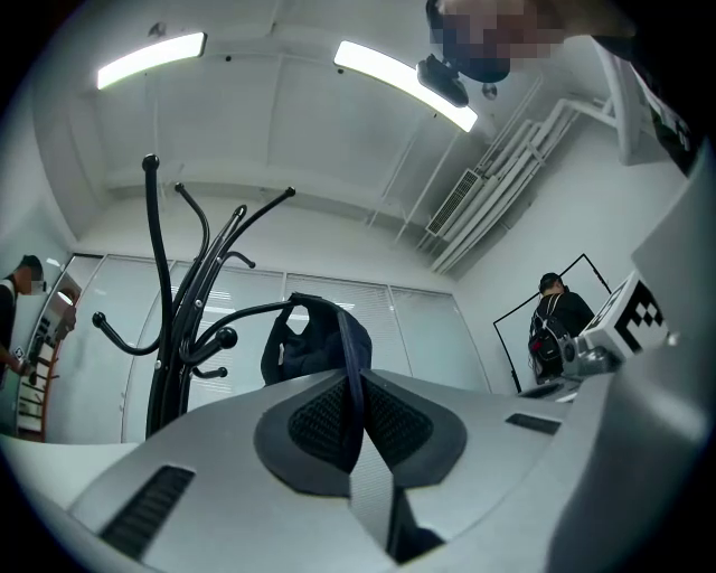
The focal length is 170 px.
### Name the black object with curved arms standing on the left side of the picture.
A coat rack

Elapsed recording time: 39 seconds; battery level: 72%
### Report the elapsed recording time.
39 seconds

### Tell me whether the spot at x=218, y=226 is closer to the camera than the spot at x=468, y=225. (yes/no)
yes

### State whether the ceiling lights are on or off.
On

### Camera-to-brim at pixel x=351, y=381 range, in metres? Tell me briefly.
It's about 0.10 meters away.

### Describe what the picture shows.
A fisheye view from a grey gripper shows a room with a black coat rack, a dark bag or cloth item hanging from it, frosted glass panels, bright ceiling lights and a few people wearing dark caps.

